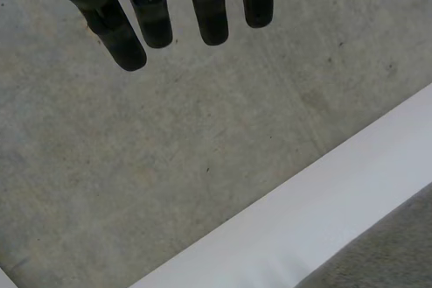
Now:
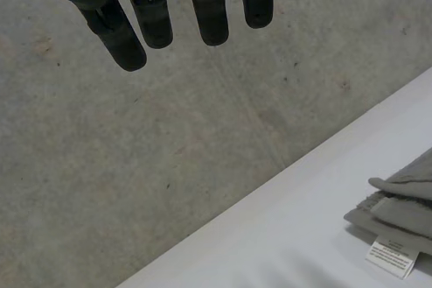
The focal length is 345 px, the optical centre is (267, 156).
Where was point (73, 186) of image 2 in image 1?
[115, 168]
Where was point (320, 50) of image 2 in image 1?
[366, 29]
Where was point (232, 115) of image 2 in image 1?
[273, 98]
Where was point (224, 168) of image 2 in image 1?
[264, 152]
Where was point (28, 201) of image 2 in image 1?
[71, 182]
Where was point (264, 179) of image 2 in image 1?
[304, 164]
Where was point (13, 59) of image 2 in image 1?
[55, 36]
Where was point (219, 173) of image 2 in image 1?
[260, 157]
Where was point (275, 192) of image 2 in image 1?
[319, 179]
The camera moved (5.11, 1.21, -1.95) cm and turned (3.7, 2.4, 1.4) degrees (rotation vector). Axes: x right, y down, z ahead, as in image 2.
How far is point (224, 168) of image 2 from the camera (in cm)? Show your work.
Match in image 1: (264, 152)
Lens distortion: small
Without the rotation = (264, 152) rotated by (-3.7, -2.4, -1.4) degrees = (250, 175)
Disparity in x = 250 - 224 = 26 px
Pixels from centre = 250 - 267 = -17 px
Depth = (focal length × move right - pixels from centre × move ahead) / disparity = (345 × 5.11 - (-17) × (-1.95)) / 26 = (1762.95 - 33.15) / 26 = 1729.8 / 26 = 66.5 cm
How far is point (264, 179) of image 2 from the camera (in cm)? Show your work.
Match in image 1: (304, 164)
Lens distortion: small
Without the rotation = (304, 164) rotated by (-3.7, -2.4, -1.4) degrees = (290, 186)
Disparity in x = 290 - 264 = 26 px
Pixels from centre = 290 - 267 = 23 px
Depth = (focal length × move right - pixels from centre × move ahead) / disparity = (345 × 5.11 - 23 × (-1.95)) / 26 = (1762.95 - (-44.85)) / 26 = 1807.8 / 26 = 69.5 cm
